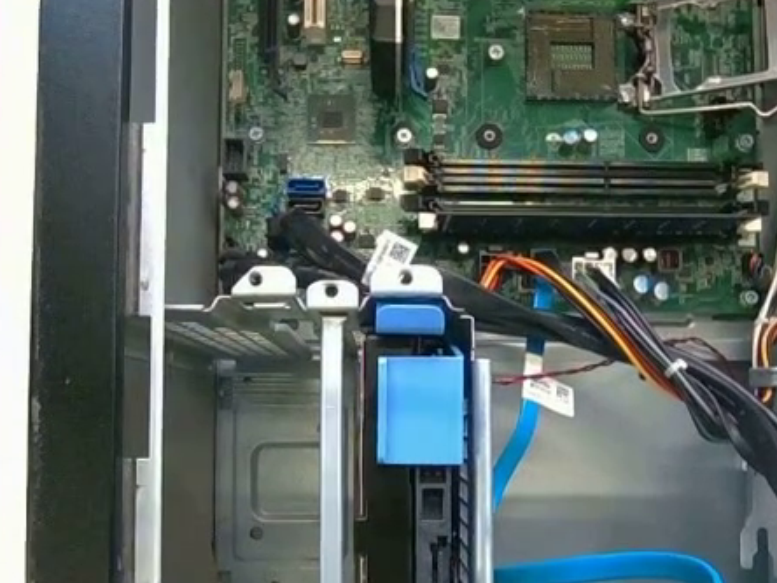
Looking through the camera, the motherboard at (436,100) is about 31.2 centimeters away.
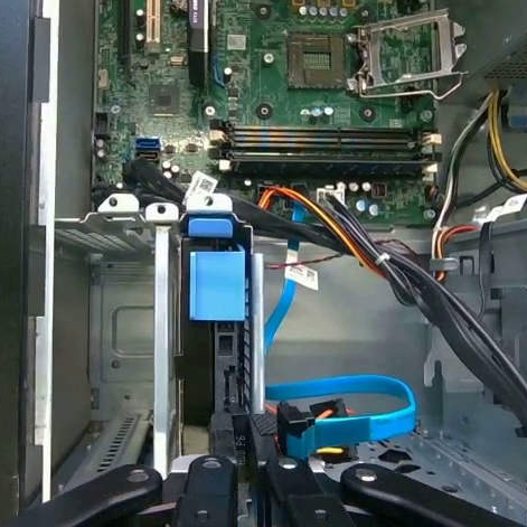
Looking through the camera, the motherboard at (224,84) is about 30.6 centimeters away.
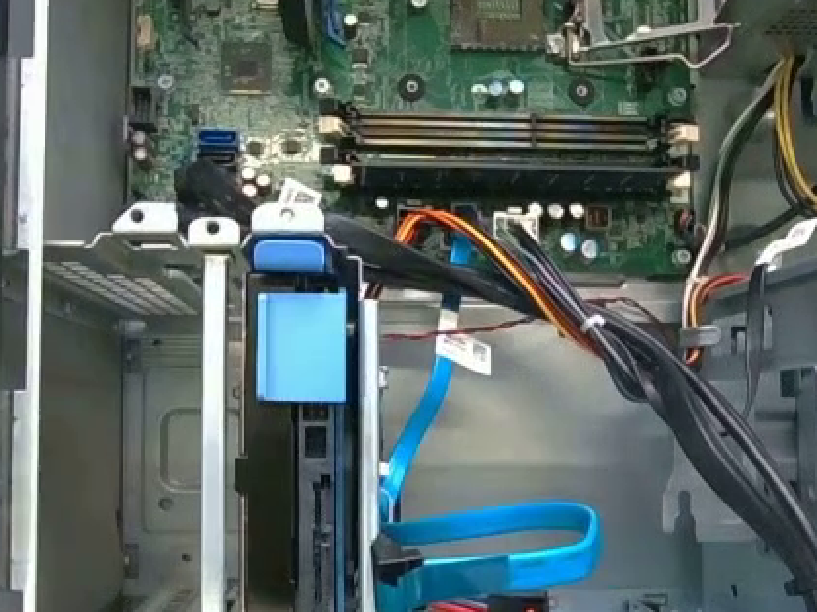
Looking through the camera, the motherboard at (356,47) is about 33.3 centimeters away.
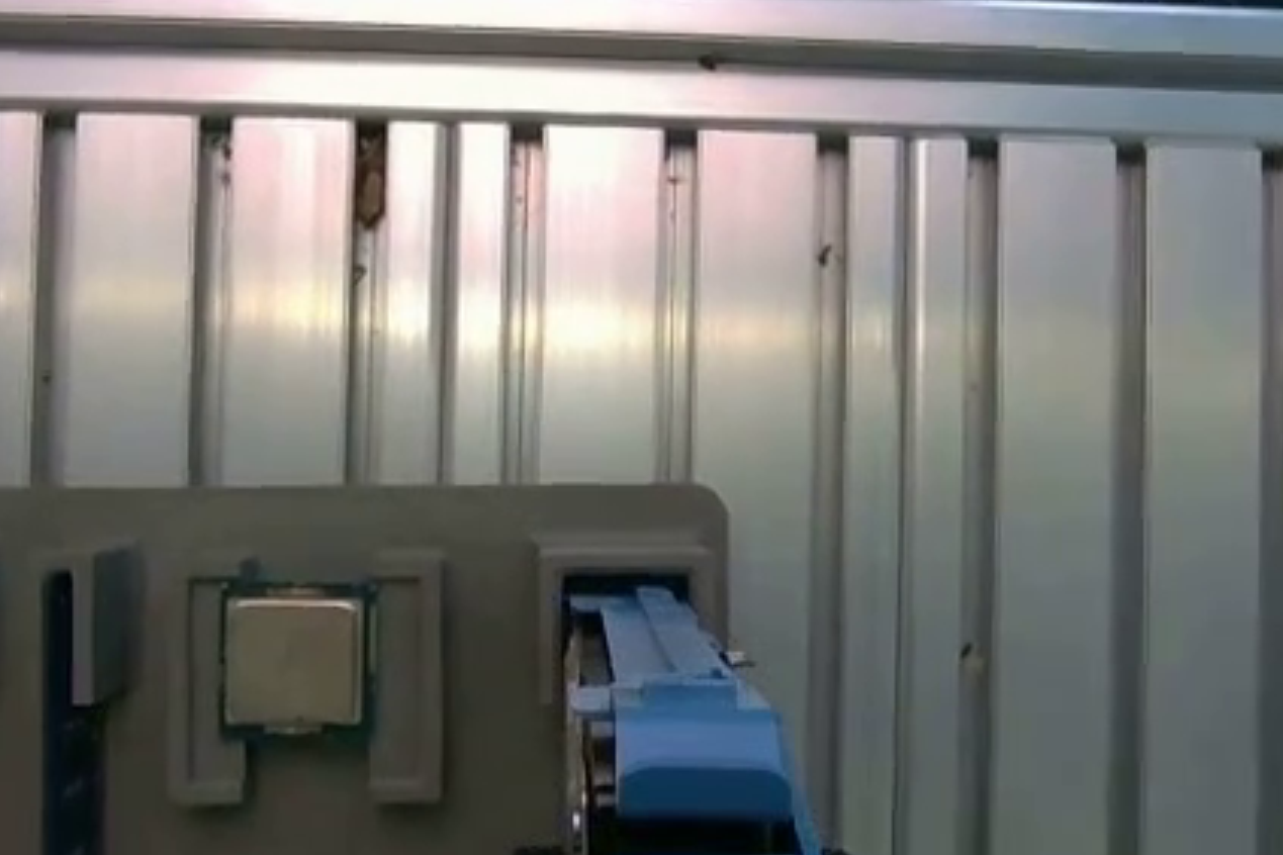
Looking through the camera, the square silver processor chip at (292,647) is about 28.4 centimeters away.
